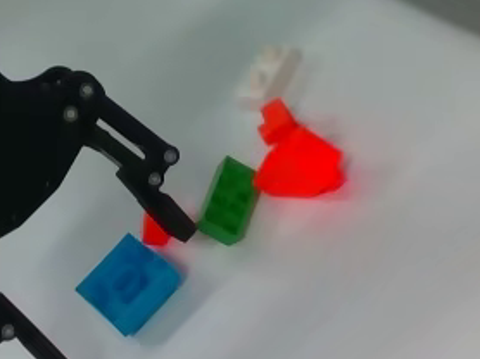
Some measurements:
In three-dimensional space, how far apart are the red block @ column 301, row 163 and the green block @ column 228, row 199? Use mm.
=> 32
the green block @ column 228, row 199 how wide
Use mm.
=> 18
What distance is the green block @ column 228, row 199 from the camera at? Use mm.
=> 402
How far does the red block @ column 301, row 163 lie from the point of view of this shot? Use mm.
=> 390
